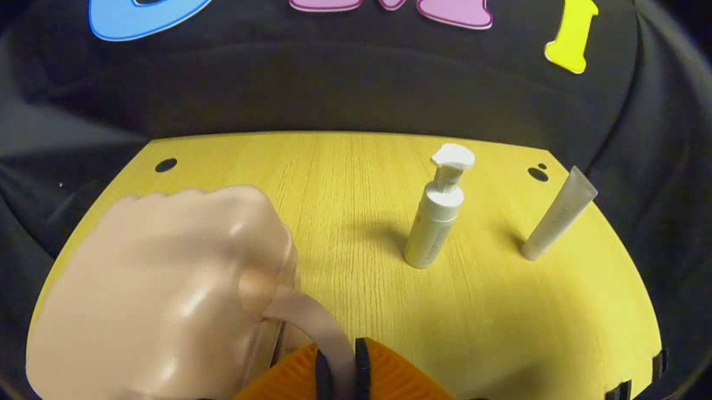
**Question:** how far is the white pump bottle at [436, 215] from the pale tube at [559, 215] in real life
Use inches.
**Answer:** Looks like 7.2 in.

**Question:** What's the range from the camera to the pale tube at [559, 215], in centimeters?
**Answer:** Looks like 29.6 cm.

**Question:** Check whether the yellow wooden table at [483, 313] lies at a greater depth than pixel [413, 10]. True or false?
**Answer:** False

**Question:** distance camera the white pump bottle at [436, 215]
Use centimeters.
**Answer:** Roughly 29.0 cm from the viewpoint.

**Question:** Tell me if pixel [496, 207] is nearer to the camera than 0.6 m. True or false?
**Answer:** True

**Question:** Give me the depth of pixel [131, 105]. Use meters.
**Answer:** 0.456 m, roughly.

